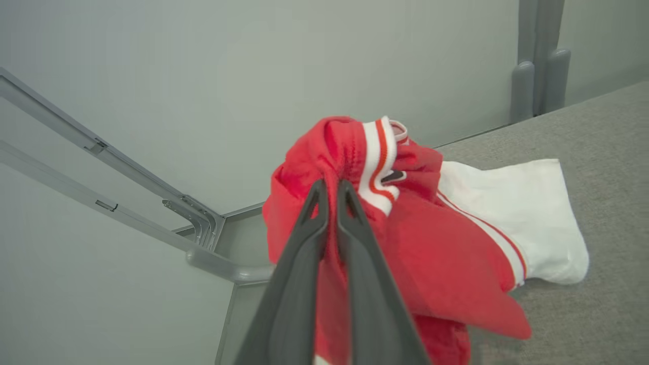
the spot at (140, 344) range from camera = 43.4 centimeters.
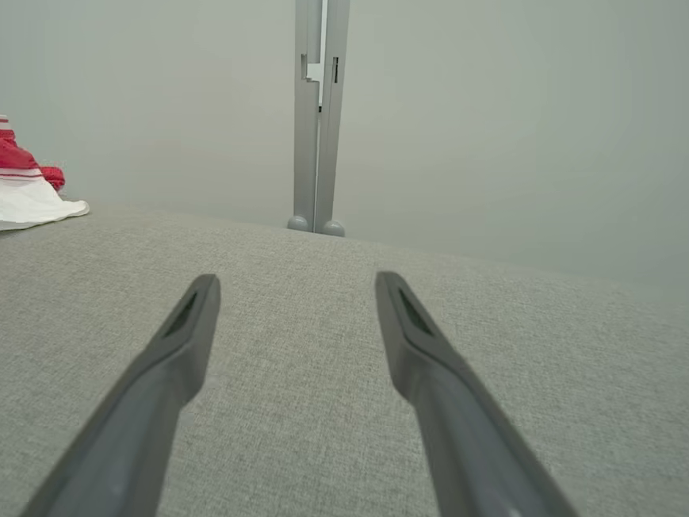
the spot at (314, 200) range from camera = 68.5 centimeters.
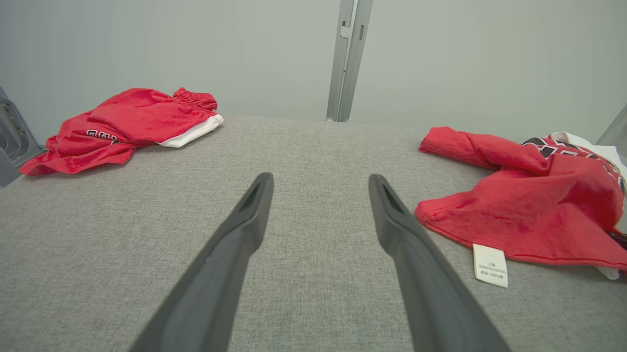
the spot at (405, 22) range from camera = 59.7 centimeters.
